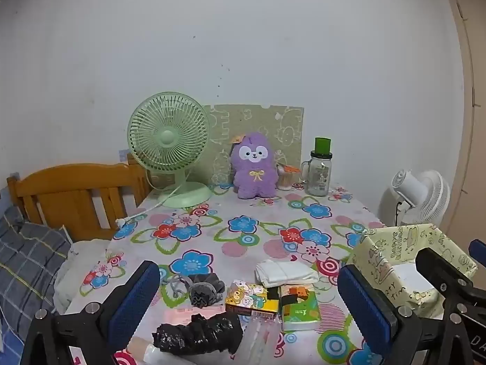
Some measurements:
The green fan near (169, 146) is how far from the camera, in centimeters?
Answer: 48.6 centimeters
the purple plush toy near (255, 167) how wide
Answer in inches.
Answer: 5.3 inches
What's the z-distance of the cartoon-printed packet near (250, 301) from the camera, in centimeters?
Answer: 27.6 centimeters
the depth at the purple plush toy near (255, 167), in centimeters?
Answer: 64.3 centimeters
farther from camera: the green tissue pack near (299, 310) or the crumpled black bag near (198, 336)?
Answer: the green tissue pack
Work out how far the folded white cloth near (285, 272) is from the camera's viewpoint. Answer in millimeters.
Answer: 310 millimeters
